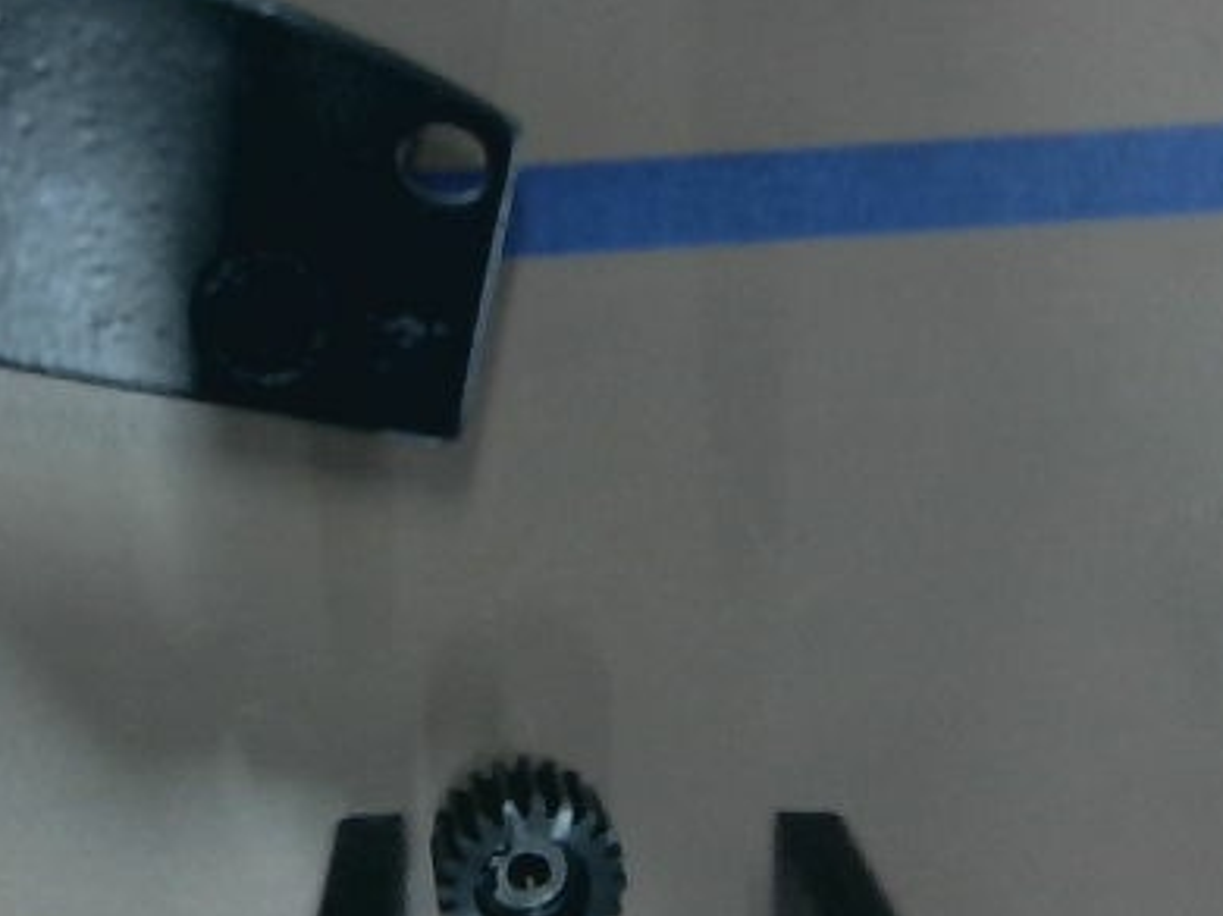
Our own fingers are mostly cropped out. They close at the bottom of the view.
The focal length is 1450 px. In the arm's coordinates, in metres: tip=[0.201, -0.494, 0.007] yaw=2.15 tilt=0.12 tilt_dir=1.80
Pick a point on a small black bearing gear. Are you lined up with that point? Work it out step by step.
Small black bearing gear: at (525, 845)
Where the gripper would land: (578, 871)
Gap right in the image ≈ -0.006 m
Gap up in the image ≈ 0.004 m
Image right, in the arm's axes = (cos(yaw), sin(yaw)) = (cos(2.15), sin(2.15)) = (-0.547, 0.837)
Image up, in the arm's axes = (-sin(yaw), cos(yaw)) = (-0.837, -0.547)
Move = gap right × image right + gap up × image up = -0.006 × (-0.547, 0.837) + 0.004 × (-0.837, -0.547) = (0.000, -0.007) m
New position = tip + move = (0.201, -0.494) + (0.000, -0.007) = (0.201, -0.501) m
Distance to move = √(0.000² + (-0.007)²) = 0.007 m
Lined up (within 0.02 m)? 0.007 < 0.02, so yes
